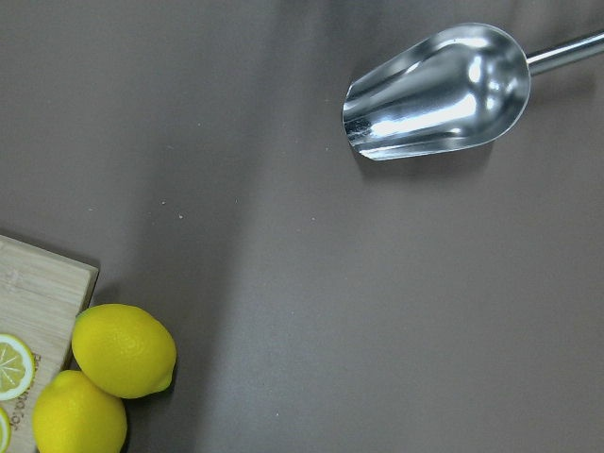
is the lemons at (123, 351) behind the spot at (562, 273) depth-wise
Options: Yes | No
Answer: No
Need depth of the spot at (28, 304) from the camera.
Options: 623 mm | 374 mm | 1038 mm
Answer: 374 mm
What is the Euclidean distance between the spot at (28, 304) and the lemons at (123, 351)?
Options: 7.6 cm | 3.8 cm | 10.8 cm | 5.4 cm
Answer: 10.8 cm
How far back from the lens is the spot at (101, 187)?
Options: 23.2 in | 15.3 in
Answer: 15.3 in
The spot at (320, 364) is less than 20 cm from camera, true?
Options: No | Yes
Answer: No
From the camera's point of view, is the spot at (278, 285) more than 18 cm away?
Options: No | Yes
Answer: Yes
